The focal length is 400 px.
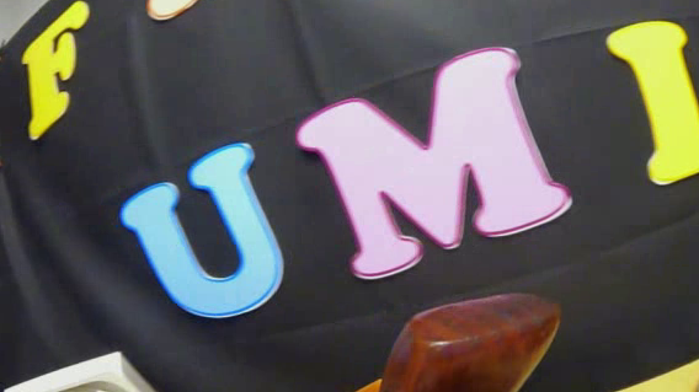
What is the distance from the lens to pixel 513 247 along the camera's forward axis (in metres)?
0.561

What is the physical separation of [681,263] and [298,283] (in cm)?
67.8

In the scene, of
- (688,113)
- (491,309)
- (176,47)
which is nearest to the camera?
(491,309)

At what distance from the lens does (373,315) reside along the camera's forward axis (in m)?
0.620

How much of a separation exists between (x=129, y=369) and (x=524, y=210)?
1.968ft

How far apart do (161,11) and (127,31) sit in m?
0.088

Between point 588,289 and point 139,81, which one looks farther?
point 139,81

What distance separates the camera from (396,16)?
1.887 feet

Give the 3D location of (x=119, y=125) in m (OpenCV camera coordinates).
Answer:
(-0.453, -0.153, 0.661)

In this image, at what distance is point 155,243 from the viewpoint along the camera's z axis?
27.03 inches

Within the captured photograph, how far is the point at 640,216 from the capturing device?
513 mm

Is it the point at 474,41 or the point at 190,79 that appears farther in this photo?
the point at 190,79

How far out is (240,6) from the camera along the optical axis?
0.617 metres

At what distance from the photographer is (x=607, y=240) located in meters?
0.528

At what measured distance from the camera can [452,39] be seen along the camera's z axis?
56.2cm

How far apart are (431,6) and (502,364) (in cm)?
64.4

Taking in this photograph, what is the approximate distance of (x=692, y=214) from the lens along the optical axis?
488 millimetres

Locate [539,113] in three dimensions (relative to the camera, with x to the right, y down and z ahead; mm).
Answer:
(288, -147, 541)

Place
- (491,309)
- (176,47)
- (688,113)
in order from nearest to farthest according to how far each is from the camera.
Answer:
(491,309) < (688,113) < (176,47)

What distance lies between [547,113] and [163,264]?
741mm

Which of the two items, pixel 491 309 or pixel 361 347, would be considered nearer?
pixel 491 309

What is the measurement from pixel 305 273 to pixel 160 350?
0.416 m

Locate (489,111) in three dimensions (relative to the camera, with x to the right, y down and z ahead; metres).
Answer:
(0.209, -0.149, 0.558)
